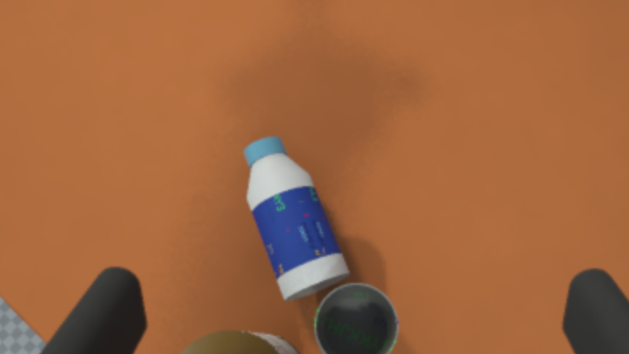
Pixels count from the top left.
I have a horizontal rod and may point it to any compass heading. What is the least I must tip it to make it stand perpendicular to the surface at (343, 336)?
Roughly 90 deg
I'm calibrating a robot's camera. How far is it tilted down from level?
Roughly 73 deg
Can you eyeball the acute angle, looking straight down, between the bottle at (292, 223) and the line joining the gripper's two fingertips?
Roughly 67 deg
